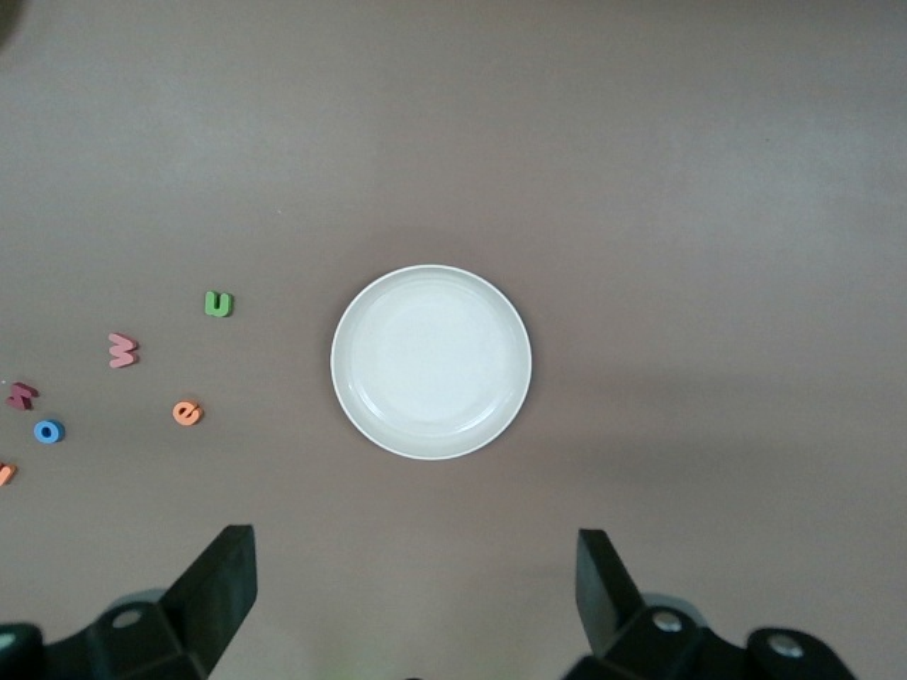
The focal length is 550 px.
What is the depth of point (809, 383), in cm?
57.4
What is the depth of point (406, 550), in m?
0.607
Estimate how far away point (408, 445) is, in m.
0.570
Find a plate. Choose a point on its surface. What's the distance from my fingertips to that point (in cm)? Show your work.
Where the fingertips would meet: at (420, 541), depth ~ 16.4 cm
Plate: at (430, 353), depth ~ 56.1 cm
Ahead = object depth - fingertip depth = 56.1 - 16.4 = 39.7 cm
Right of the fingertips ~ -1.7 cm
Down from the fingertips ~ -4.8 cm
Straight-line distance = sqrt(ahead**2 + right**2 + down**2) = sqrt(39.7**2 + (-1.7)**2 + (-4.8)**2) = 40.0 cm
